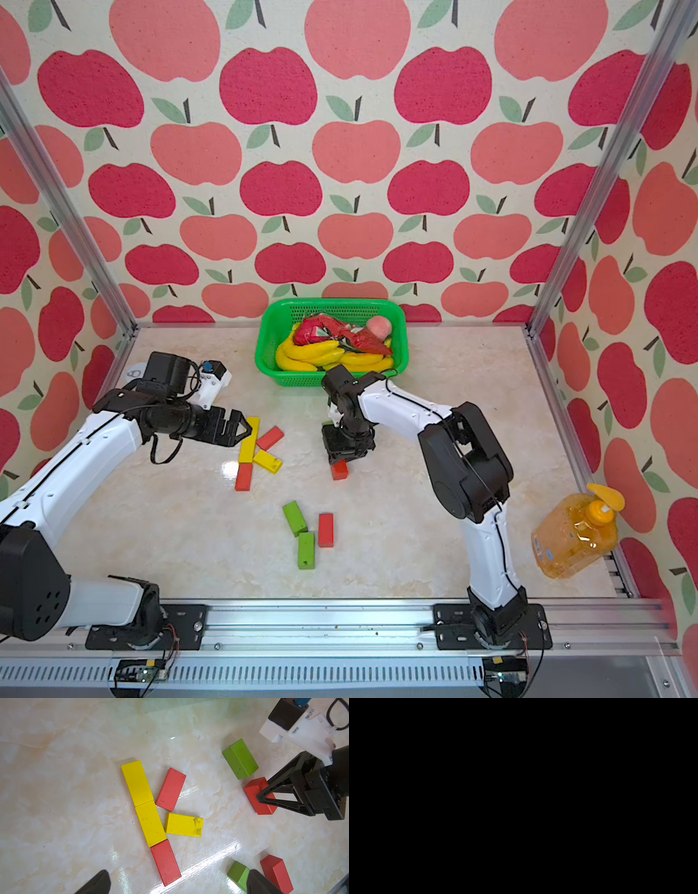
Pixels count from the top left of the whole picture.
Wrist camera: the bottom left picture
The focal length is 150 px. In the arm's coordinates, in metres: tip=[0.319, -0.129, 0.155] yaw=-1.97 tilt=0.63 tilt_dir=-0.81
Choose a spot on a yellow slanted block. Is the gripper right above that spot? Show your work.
Yellow slanted block: pixel (184, 825)
Spot straight below the gripper: (156, 839)
Gap right in the picture ≈ 0.045 m
Gap up in the picture ≈ 0.018 m
Picture right, in the arm's axes = (cos(yaw), sin(yaw)) = (cos(-1.97), sin(-1.97)) = (-0.389, -0.921)
Picture up, in the arm's axes = (-sin(yaw), cos(yaw)) = (0.921, -0.389)
Move = gap right × picture right + gap up × picture up = 0.045 × (-0.389, -0.921) + 0.018 × (0.921, -0.389) = (-0.001, -0.048) m
Target = tip + move = (0.319, -0.129) + (-0.001, -0.048) = (0.318, -0.177) m
Distance to move = √((-0.001)² + (-0.048)²) = 0.048 m
Lined up (within 0.02 m)? 0.048 ≥ 0.02, so no
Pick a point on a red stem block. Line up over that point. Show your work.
Red stem block: pixel (165, 862)
Spot straight below the gripper: (156, 839)
Gap right in the picture ≈ 0.015 m
Gap up in the picture ≈ -0.033 m
Picture right, in the arm's axes = (cos(yaw), sin(yaw)) = (cos(-1.97), sin(-1.97)) = (-0.389, -0.921)
Picture up, in the arm's axes = (-sin(yaw), cos(yaw)) = (0.921, -0.389)
Move = gap right × picture right + gap up × picture up = 0.015 × (-0.389, -0.921) + (-0.033) × (0.921, -0.389) = (-0.036, -0.001) m
Target = tip + move = (0.319, -0.129) + (-0.036, -0.001) = (0.283, -0.130) m
Distance to move = √((-0.036)² + (-0.001)²) = 0.036 m
Lined up before the move (within 0.02 m)? 0.036 ≥ 0.02, so no
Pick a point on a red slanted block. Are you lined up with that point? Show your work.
Red slanted block: pixel (171, 789)
Spot straight below the gripper: (156, 839)
Gap right in the picture ≈ 0.023 m
Gap up in the picture ≈ 0.072 m
Picture right, in the arm's axes = (cos(yaw), sin(yaw)) = (cos(-1.97), sin(-1.97)) = (-0.389, -0.921)
Picture up, in the arm's axes = (-sin(yaw), cos(yaw)) = (0.921, -0.389)
Move = gap right × picture right + gap up × picture up = 0.023 × (-0.389, -0.921) + 0.072 × (0.921, -0.389) = (0.057, -0.049) m
Target = tip + move = (0.319, -0.129) + (0.057, -0.049) = (0.376, -0.178) m
Distance to move = √(0.057² + (-0.049)²) = 0.075 m
Lined up (within 0.02 m)? 0.075 ≥ 0.02, so no
